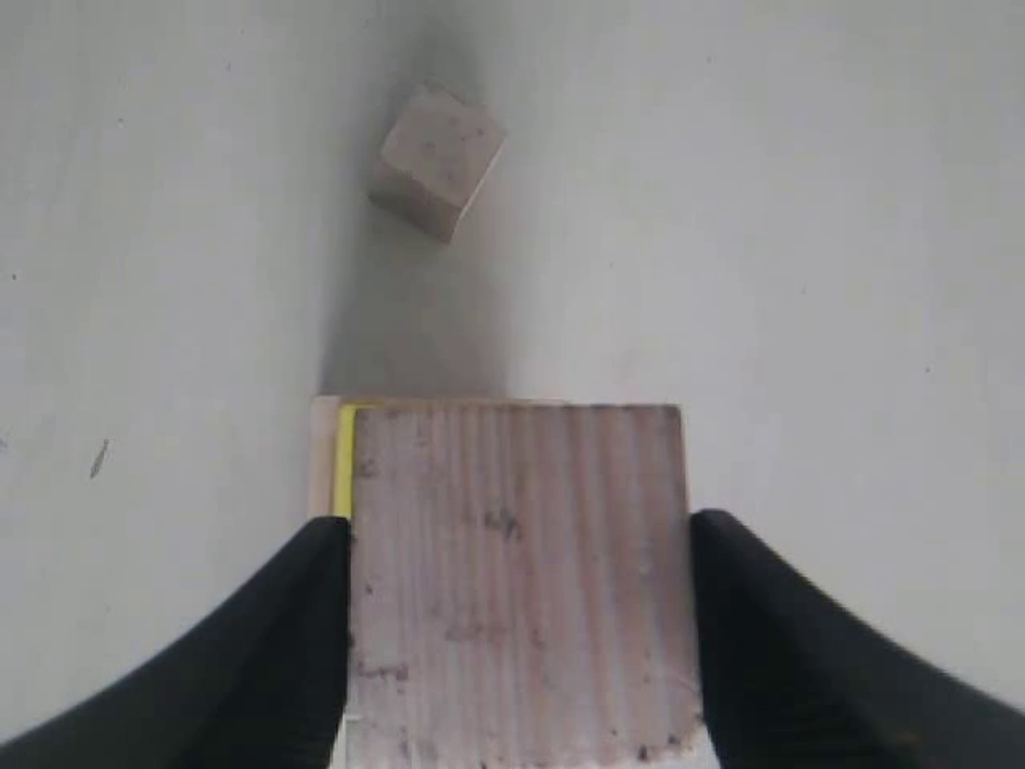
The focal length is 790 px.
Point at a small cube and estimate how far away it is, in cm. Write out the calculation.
Location: (442, 144)
Edges: (403, 217), (465, 104)
Apparent span = √((465 − 403)² + (217 − 104)²) = 129 px
Actual span ≈ 5.1 cm
Depth = focal length × actual span ÷ apparent span = 790 × 5.1 ÷ 129 = 31.2 cm
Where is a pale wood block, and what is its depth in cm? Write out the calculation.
Location: (521, 508)
Edges: (353, 585), (691, 590)
Apparent span = √((691 − 353)² + (590 − 585)²) = 338 px
Actual span ≈ 4.5 cm
Depth = focal length × actual span ÷ apparent span = 790 × 4.5 ÷ 338 = 10.5 cm
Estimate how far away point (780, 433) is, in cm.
34.9
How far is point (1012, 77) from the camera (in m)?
0.422
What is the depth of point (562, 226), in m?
0.348
